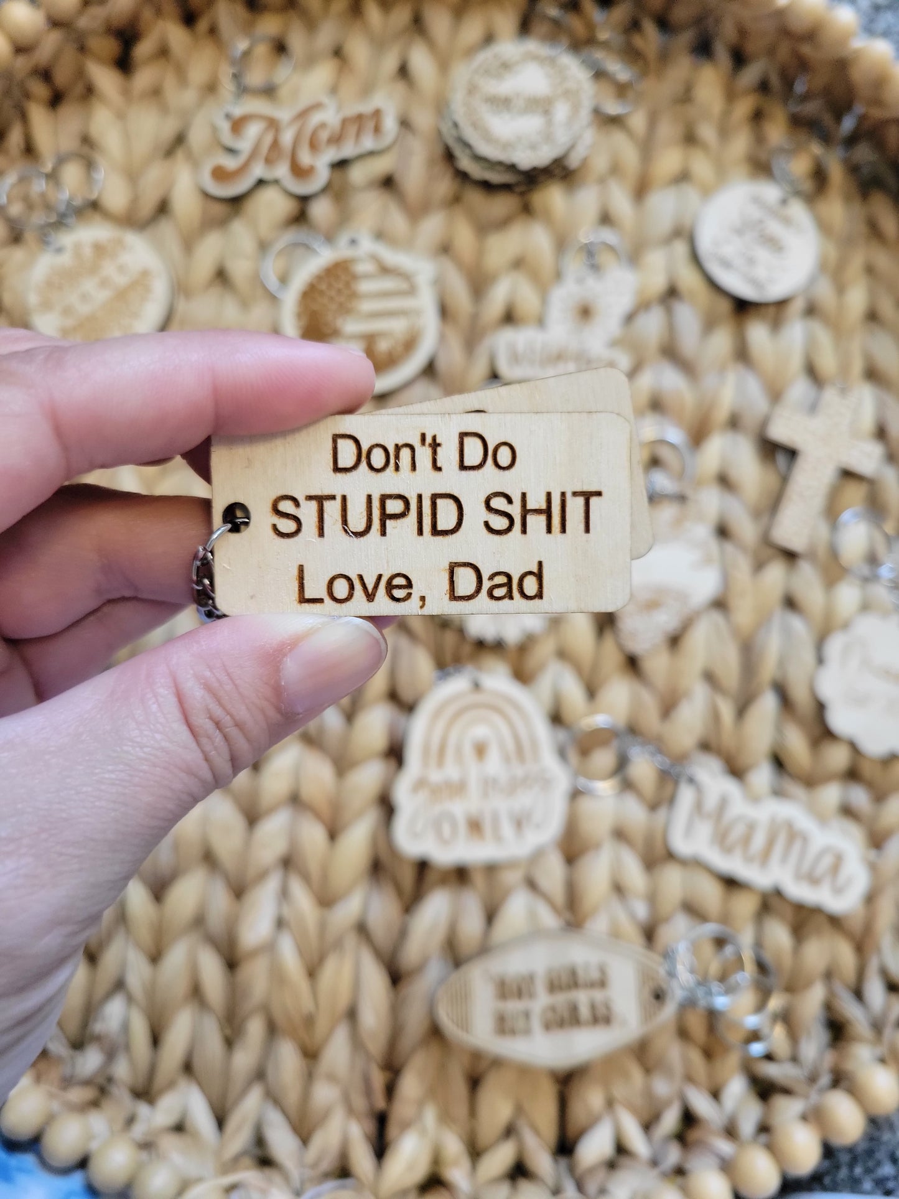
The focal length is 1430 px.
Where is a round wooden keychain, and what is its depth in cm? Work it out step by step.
Position in the image: (359, 301)
Edges: (269, 248), (437, 345)
Size in pixels = sqrt((437 - 269)^2 + (345 - 248)^2) = 194 px
Actual size ≈ 6.3 cm
Distance = focal length * actual size / size in pixels = 1430 * 6.3 / 194 = 46.4 cm
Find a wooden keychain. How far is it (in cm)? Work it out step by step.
Position in the image: (605, 994)
Edges: (434, 1006), (774, 985)
Size in pixels = sqrt((774 - 434)^2 + (1006 - 985)^2) = 341 px
Actual size ≈ 10.4 cm
Distance = focal length * actual size / size in pixels = 1430 * 10.4 / 341 = 43.6 cm
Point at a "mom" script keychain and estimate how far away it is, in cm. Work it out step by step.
Position in the image: (288, 132)
Edges: (218, 137), (398, 125)
Size in pixels = sqrt((398 - 218)^2 + (137 - 125)^2) = 180 px
Actual size ≈ 5.9 cm
Distance = focal length * actual size / size in pixels = 1430 * 5.9 / 180 = 46.9 cm
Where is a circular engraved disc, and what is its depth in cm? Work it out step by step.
Position in the image: (98, 285)
Edges: (28, 292), (170, 279)
Size in pixels = sqrt((170 - 28)^2 + (292 - 279)^2) = 143 px
Actual size ≈ 4.6 cm
Distance = focal length * actual size / size in pixels = 1430 * 4.6 / 143 = 46.0 cm
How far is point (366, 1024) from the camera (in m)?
0.441
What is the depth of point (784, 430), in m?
0.467
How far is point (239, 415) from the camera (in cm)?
36.4
